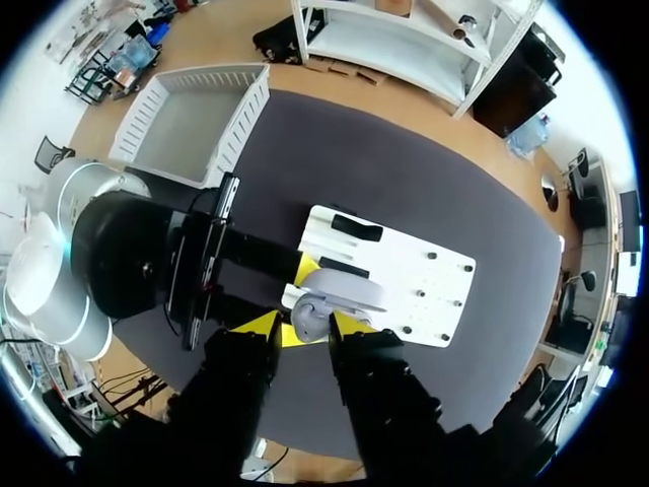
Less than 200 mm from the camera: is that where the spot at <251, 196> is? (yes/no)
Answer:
No.
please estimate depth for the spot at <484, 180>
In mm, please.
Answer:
Maybe 305 mm.
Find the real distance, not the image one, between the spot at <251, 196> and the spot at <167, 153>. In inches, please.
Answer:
Roughly 9.5 in.
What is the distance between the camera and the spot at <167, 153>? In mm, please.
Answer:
It's 357 mm away.
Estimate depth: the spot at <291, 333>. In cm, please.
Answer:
It's 12.8 cm away.
